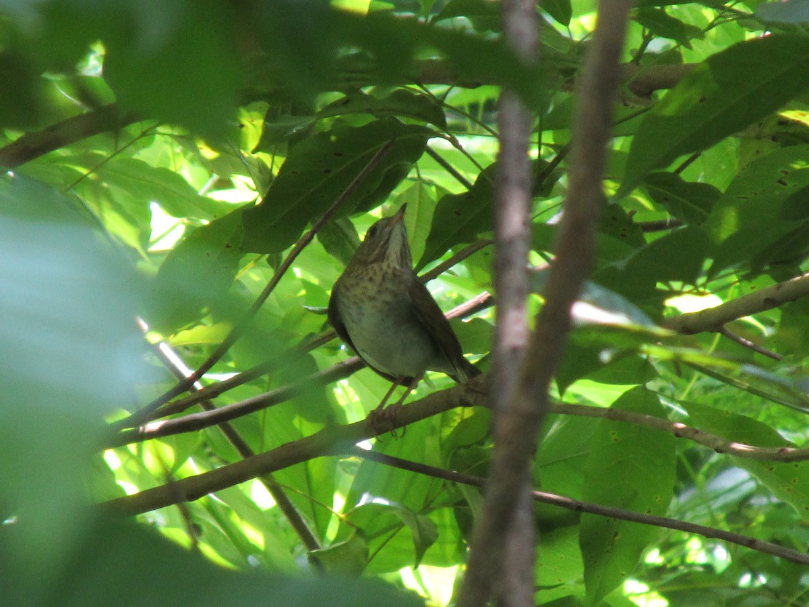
camera range to the tree branch at (261, 398) = 692mm
measured depth of the brown branch at (296, 452) = 656mm
